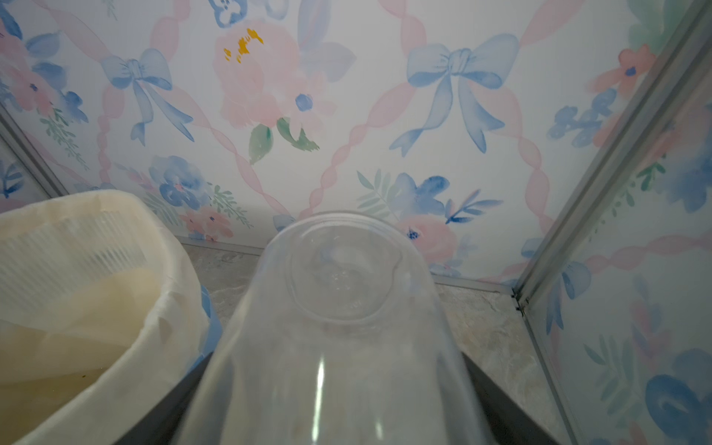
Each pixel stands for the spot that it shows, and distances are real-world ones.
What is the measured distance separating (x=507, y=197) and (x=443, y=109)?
0.195 m

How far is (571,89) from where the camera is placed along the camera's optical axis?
1.141ft

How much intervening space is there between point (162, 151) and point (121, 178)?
17.5cm

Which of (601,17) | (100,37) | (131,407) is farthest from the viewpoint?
(100,37)

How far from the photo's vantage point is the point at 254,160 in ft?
1.702

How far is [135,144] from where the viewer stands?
555mm

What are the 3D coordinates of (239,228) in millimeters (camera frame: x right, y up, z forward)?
(-259, -15, 637)

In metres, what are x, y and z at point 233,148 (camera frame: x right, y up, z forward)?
(-0.220, 0.143, 0.513)

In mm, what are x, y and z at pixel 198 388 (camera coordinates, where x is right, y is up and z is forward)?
(-43, -48, 77)

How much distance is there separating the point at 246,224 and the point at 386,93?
16.85 inches

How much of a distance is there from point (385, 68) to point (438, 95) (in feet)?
0.302

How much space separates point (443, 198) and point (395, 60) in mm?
243

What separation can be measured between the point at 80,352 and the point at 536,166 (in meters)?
0.700

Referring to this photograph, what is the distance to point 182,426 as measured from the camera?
7.0 cm

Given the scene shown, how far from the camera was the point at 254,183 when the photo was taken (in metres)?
0.551

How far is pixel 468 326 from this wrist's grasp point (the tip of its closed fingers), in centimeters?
48.3

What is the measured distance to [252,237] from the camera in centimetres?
64.3

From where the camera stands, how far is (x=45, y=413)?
307mm

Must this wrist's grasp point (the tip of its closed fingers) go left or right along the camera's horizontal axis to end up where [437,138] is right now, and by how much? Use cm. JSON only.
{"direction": "right", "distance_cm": 16.4}

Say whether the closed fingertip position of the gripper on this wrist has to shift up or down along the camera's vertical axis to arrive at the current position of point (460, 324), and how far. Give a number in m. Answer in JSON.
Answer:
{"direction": "down", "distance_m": 0.135}

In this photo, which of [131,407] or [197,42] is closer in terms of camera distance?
[131,407]

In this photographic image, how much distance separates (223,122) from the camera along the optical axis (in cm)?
48.5

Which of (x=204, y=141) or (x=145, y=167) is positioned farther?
(x=145, y=167)

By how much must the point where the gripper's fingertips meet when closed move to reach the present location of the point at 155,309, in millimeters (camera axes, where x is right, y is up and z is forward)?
(-122, -2, 68)

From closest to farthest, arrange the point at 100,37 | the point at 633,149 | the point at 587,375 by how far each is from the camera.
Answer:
the point at 633,149 → the point at 587,375 → the point at 100,37

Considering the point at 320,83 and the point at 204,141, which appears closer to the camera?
the point at 320,83

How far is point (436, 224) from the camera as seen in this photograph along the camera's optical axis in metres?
0.517
